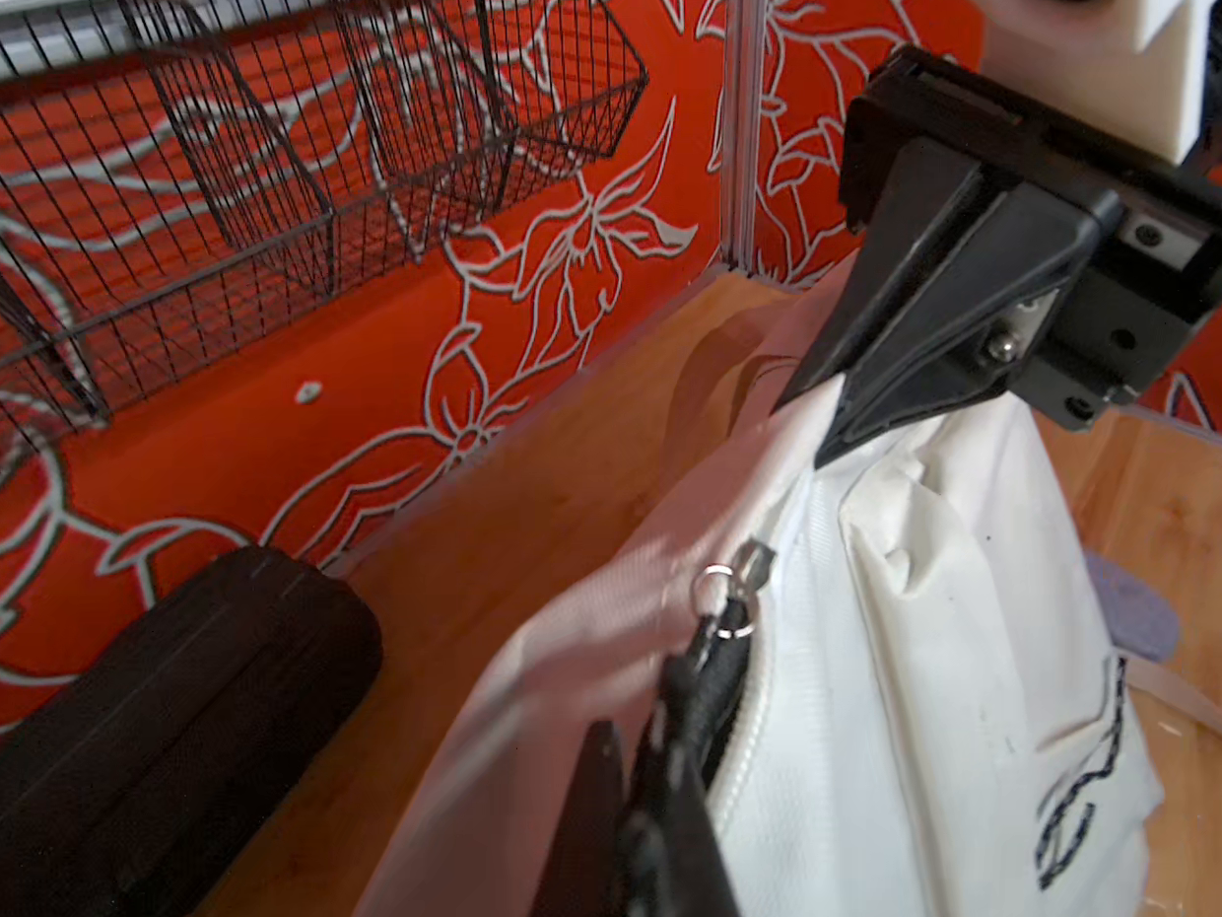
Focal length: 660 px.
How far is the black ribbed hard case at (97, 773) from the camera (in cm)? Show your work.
Physical size ≈ 14.4 cm
Endpoints: (37, 710), (210, 890)
Size in pixels = √((210 − 37)² + (890 − 710)²) = 250 px
Distance from the camera = focal length × physical size ÷ size in pixels = 660 × 14.4 ÷ 250 = 38.0 cm
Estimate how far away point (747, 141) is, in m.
0.84
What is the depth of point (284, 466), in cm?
50.9
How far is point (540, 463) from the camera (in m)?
0.62
